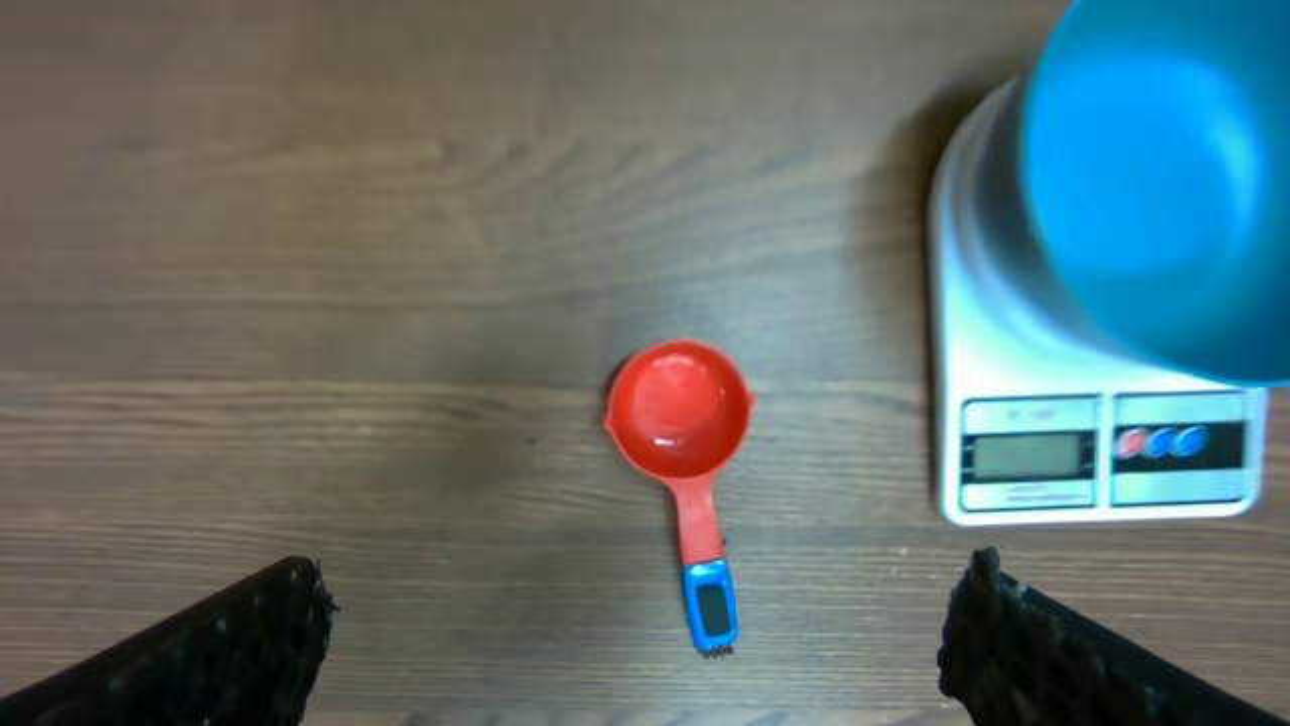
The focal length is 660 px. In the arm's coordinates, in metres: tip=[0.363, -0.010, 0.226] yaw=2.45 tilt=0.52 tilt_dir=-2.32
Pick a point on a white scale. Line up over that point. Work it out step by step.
White scale: at (1085, 436)
Spot straight below the gripper: (632, 465)
Error right in the picture: about 0.216 m
Error up in the picture: about 0.014 m
Picture right, in the arm's axes = (cos(yaw), sin(yaw)) = (cos(2.45), sin(2.45)) = (-0.770, 0.638)
Picture up, in the arm's axes = (-sin(yaw), cos(yaw)) = (-0.638, -0.770)
Move = error right * picture right + error up * picture up = 0.216 * (-0.770, 0.638) + 0.014 * (-0.638, -0.770) = (-0.175, 0.127) m
Target = tip + move = (0.363, -0.010) + (-0.175, 0.127) = (0.188, 0.117) m
Length of the move = sqrt((-0.175)^2 + 0.127^2) = 0.216 m
Lined up before moving (within 0.02 m)? 0.216 >= 0.02, so no
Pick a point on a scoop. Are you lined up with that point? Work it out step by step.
Scoop: at (678, 420)
Spot straight below the gripper: (632, 465)
Error right in the picture: about 0.022 m
Error up in the picture: about 0.020 m
Picture right, in the arm's axes = (cos(yaw), sin(yaw)) = (cos(2.45), sin(2.45)) = (-0.770, 0.638)
Picture up, in the arm's axes = (-sin(yaw), cos(yaw)) = (-0.638, -0.770)
Move = error right * picture right + error up * picture up = 0.022 * (-0.770, 0.638) + 0.020 * (-0.638, -0.770) = (-0.030, -0.001) m
Target = tip + move = (0.363, -0.010) + (-0.030, -0.001) = (0.333, -0.011) m
Length of the move = sqrt((-0.030)^2 + (-0.001)^2) = 0.030 m
Lined up (within 0.02 m)? 0.030 >= 0.02, so no
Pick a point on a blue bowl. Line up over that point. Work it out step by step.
Blue bowl: at (1157, 93)
Spot straight below the gripper: (632, 465)
Error right in the picture: about 0.232 m
Error up in the picture: about 0.168 m
Picture right, in the arm's axes = (cos(yaw), sin(yaw)) = (cos(2.45), sin(2.45)) = (-0.770, 0.638)
Picture up, in the arm's axes = (-sin(yaw), cos(yaw)) = (-0.638, -0.770)
Move = error right * picture right + error up * picture up = 0.232 * (-0.770, 0.638) + 0.168 * (-0.638, -0.770) = (-0.286, 0.019) m
Target = tip + move = (0.363, -0.010) + (-0.286, 0.019) = (0.077, 0.009) m
Length of the move = sqrt((-0.286)^2 + 0.019^2) = 0.287 m
Lined up before moving (within 0.02 m)? 0.287 >= 0.02, so no
